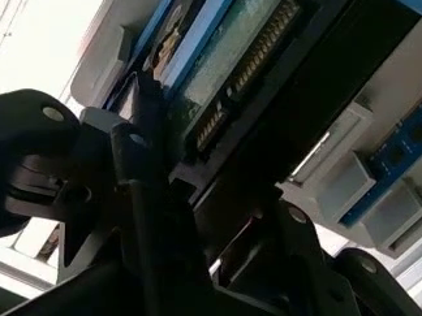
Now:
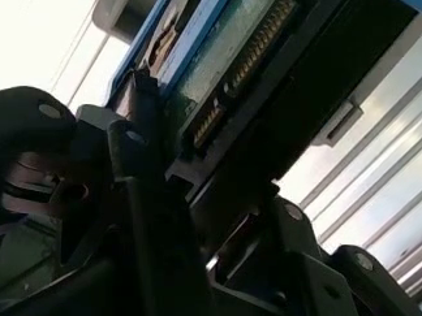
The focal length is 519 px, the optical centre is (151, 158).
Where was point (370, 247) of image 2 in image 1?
out of view
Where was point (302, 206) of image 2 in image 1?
hidden
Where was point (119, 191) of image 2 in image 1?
on the gripper
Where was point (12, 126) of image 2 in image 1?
on the gripper
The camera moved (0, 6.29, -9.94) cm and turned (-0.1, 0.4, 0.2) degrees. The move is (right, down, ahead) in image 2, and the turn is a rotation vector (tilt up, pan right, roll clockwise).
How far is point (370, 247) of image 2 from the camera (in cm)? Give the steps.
Same point in image 1: out of view, so can't triangulate
Depth by eye ≈ 48.0 cm
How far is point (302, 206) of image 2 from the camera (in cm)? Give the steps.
Same point in image 1: hidden, so can't triangulate
Depth by eye ≈ 45.7 cm
